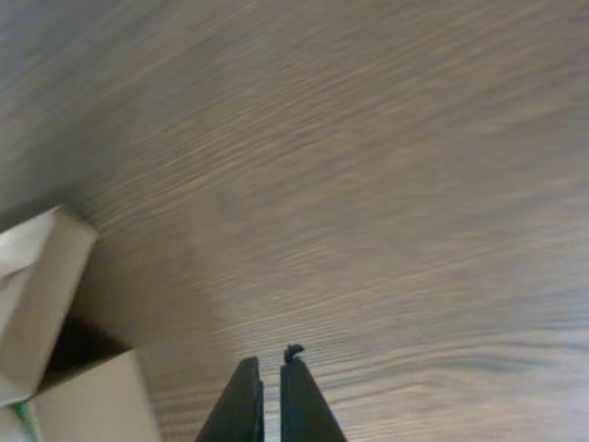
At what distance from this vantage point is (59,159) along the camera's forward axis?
1.351 ft

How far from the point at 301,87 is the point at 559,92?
0.495 ft

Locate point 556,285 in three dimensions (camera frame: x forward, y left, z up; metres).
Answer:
(0.277, -0.146, -0.036)

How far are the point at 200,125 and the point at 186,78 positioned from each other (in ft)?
0.12

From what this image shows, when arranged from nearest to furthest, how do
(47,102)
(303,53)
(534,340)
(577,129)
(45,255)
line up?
(577,129), (534,340), (303,53), (45,255), (47,102)

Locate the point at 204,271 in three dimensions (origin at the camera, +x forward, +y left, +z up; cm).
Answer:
(36.6, 6.8, -3.8)

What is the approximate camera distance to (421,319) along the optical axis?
30.8cm

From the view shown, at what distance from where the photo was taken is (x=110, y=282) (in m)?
0.40

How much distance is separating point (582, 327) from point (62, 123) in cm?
40.7

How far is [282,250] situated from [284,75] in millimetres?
120

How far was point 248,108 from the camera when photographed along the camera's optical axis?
13.30 inches

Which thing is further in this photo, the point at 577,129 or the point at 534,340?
the point at 534,340

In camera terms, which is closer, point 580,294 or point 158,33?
point 580,294

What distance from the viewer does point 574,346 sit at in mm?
278

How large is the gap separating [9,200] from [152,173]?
16.8 cm

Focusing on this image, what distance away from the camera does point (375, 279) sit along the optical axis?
1.038 feet

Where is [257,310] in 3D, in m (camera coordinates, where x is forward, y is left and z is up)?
(0.352, 0.027, -0.064)

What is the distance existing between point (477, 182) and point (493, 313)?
0.256ft

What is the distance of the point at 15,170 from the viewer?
1.423 feet

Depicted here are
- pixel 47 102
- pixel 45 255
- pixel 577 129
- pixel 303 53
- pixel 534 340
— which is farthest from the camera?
pixel 47 102

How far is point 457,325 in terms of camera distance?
30.0 cm

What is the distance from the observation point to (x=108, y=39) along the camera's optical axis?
0.38 metres

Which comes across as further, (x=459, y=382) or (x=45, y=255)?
(x=45, y=255)
